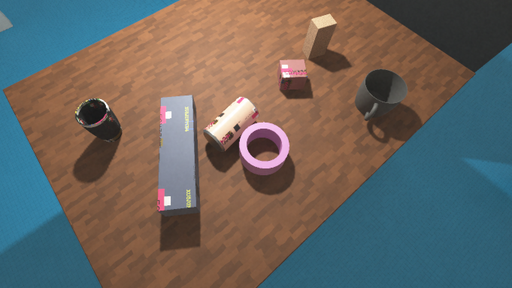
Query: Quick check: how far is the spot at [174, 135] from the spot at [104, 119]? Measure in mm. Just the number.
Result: 139
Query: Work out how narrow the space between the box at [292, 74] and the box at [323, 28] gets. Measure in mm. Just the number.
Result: 51
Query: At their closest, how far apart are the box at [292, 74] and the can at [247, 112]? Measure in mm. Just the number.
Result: 106
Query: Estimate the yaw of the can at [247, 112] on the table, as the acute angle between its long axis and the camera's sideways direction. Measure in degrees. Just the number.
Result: 49
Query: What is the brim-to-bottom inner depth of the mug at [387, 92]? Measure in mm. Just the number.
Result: 76
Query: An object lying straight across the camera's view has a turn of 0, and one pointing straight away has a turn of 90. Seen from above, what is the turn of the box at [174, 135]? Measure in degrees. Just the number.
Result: 82
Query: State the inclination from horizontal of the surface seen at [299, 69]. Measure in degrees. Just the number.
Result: 0
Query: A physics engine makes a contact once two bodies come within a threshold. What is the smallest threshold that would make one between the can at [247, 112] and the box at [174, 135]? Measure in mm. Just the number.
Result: 17
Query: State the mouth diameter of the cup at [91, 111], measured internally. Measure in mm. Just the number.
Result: 59
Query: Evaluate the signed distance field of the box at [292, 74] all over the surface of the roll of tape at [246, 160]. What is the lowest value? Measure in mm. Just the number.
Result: 126
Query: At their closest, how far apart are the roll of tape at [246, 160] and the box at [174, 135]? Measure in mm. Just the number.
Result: 93
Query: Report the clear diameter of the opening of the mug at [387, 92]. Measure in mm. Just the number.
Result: 92
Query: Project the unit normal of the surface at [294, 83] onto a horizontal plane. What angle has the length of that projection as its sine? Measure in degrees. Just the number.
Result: 90
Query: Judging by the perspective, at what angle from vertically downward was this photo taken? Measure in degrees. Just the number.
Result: 23
